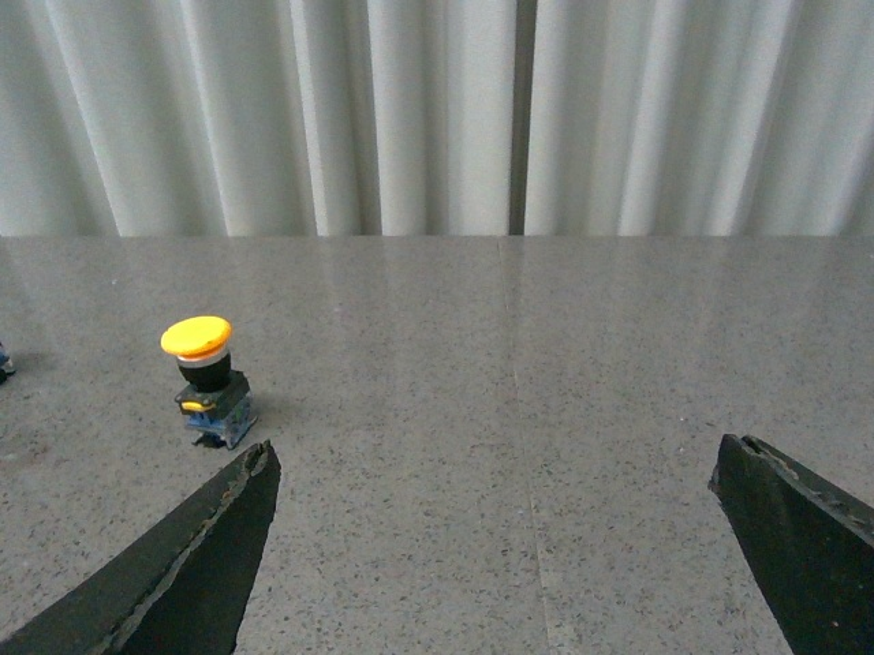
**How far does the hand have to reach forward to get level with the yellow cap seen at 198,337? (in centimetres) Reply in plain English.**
Moving straight along its axis, the tool tip reaches the level of the yellow cap seen at 198,337 after 19.0 cm.

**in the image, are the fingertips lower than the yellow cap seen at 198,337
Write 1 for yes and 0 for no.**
1.

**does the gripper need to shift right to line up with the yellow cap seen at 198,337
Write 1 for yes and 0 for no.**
0

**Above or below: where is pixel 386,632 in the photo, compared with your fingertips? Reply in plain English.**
Pixel 386,632 appears below the fingertips in the photo.

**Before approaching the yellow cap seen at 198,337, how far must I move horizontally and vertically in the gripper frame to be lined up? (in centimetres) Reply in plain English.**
The in-plane displacement from the gripper axis to the yellow cap seen at 198,337 amounts to 14.5 cm left and 8.7 cm down.

